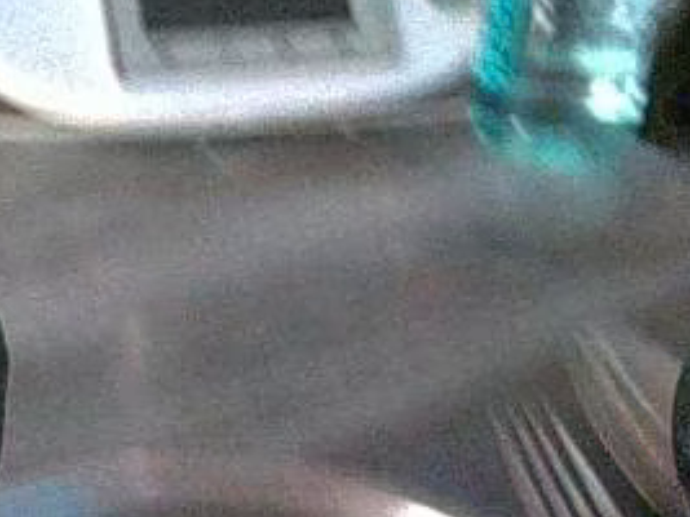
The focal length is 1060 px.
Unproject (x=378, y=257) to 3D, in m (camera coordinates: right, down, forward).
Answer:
(0.011, 0.000, 0.362)

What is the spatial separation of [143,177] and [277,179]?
53mm

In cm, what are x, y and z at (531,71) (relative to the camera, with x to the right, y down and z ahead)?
(7.4, -7.5, 43.0)

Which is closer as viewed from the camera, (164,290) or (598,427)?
(598,427)

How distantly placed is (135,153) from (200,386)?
172mm

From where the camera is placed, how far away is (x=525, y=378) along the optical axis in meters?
0.293

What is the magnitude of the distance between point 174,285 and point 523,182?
0.521 ft

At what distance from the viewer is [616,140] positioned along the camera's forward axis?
45.6cm

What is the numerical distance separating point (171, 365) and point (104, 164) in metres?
0.153

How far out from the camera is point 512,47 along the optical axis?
0.430 meters

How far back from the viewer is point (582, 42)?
42.4 centimetres

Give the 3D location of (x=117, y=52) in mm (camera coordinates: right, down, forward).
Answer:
(-91, -82, 414)

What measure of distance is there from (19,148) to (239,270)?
140mm

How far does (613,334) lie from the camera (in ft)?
1.054

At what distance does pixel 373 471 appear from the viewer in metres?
0.253

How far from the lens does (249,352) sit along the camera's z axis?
302mm

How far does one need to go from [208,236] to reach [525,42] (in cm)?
15.4

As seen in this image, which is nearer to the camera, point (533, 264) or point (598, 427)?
point (598, 427)

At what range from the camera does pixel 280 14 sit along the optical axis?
440 mm

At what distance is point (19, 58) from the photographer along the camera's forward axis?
402mm
